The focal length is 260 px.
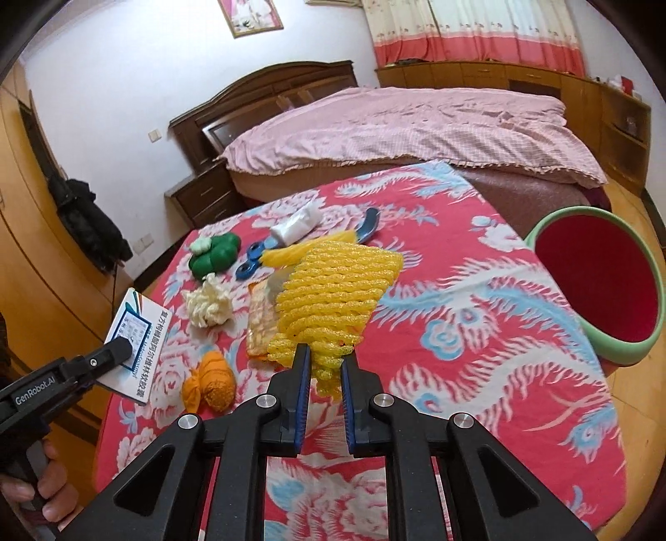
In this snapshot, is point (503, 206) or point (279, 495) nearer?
point (279, 495)

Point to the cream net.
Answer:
(208, 306)

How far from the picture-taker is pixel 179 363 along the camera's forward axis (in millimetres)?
257

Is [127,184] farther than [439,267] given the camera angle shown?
Yes

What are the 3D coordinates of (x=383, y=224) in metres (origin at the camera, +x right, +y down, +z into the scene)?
(0.070, -0.076, 0.314)

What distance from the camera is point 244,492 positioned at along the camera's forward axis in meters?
0.041

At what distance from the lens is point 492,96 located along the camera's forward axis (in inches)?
40.42

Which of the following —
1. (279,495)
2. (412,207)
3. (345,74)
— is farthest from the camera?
(345,74)

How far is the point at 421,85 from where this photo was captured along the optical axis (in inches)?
86.91

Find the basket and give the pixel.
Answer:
(624, 350)

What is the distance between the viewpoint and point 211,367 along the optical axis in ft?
0.680

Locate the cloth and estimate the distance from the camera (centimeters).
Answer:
(479, 332), 17.5 centimeters

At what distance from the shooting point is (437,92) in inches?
54.47

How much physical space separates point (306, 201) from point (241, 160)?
125.9 cm

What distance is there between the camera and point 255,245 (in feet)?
1.194

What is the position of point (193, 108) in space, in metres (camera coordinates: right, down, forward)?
(-1.024, -1.353, 1.427)

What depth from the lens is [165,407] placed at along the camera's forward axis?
217mm

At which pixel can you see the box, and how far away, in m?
(137, 332), 0.164 m

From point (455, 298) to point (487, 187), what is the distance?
526mm

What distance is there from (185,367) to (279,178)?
1.134 meters

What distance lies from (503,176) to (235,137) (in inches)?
72.81
